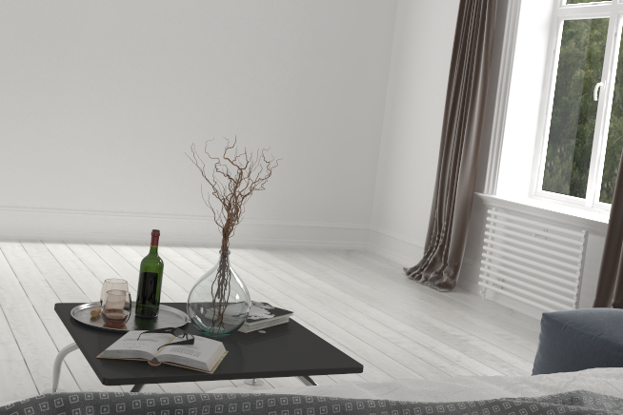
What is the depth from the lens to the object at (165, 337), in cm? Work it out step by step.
Edge pixels: (139, 345), (194, 337)
Physical size across the line of sight ≈ 16.6 cm
Apparent size = √((194 − 139)² + (345 − 337)²) = 56 px
Focal length ≈ 840 px
Depth = focal length × physical size ÷ apparent size = 840 × 16.6 ÷ 56 = 249.0 cm
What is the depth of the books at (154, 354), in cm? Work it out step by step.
Edge pixels: (112, 343), (223, 358)
Physical size across the line of sight ≈ 33.7 cm
Apparent size = √((223 − 112)² + (358 − 343)²) = 112 px
Depth = focal length × physical size ÷ apparent size = 840 × 33.7 ÷ 112 = 252.8 cm
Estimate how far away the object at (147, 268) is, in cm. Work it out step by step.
Edge pixels: (155, 229), (146, 318)
Physical size across the line of sight ≈ 31.6 cm
Apparent size = √((155 − 146)² + (318 − 229)²) = 89 px
Depth = focal length × physical size ÷ apparent size = 840 × 31.6 ÷ 89 = 298.2 cm
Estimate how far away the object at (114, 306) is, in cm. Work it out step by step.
Edge pixels: (116, 289), (116, 328)
Physical size across the line of sight ≈ 12.7 cm
Apparent size = 328 − 289 = 39 px
Depth = focal length × physical size ÷ apparent size = 840 × 12.7 ÷ 39 = 273.5 cm
